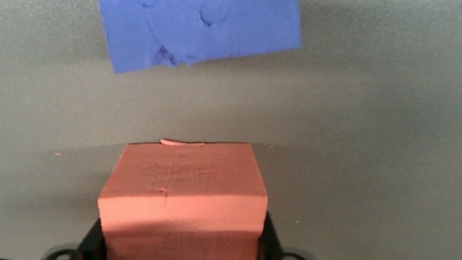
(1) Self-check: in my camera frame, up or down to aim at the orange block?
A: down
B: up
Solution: B
